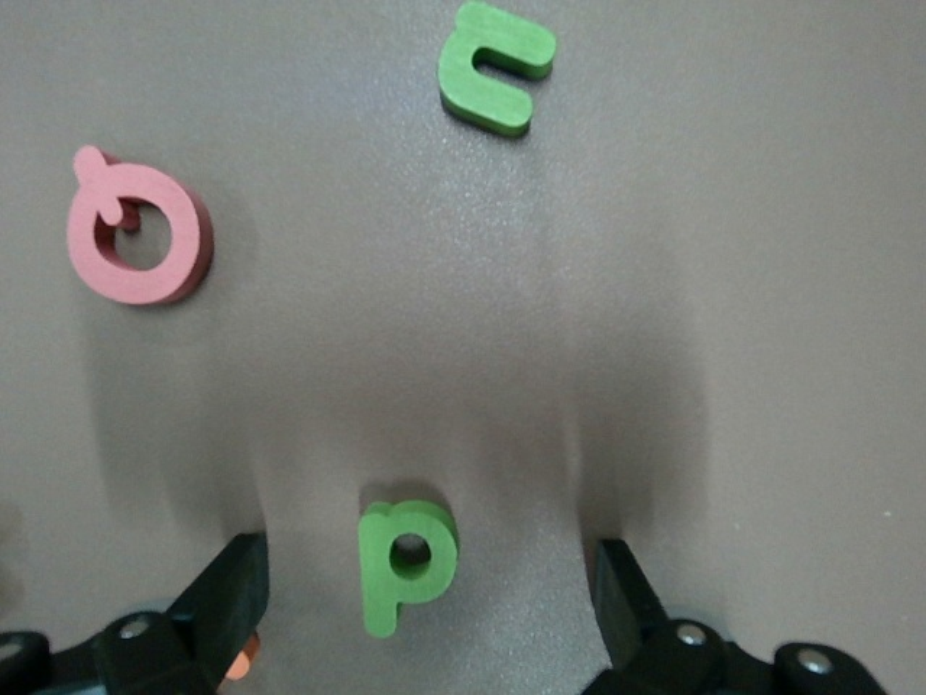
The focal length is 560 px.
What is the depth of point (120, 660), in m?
0.095
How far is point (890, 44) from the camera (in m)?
0.132
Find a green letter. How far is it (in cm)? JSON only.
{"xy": [394, 582], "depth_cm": 13.9}
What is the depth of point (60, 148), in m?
0.138
